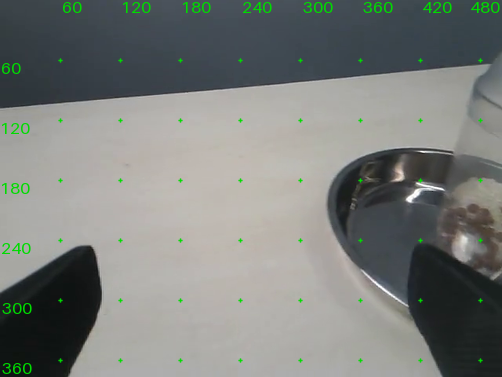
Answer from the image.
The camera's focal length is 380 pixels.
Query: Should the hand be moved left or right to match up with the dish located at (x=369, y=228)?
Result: For the dish located at (x=369, y=228), it's right.
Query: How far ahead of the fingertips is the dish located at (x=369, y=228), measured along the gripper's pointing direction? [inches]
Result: About 9.1 in along the axis.
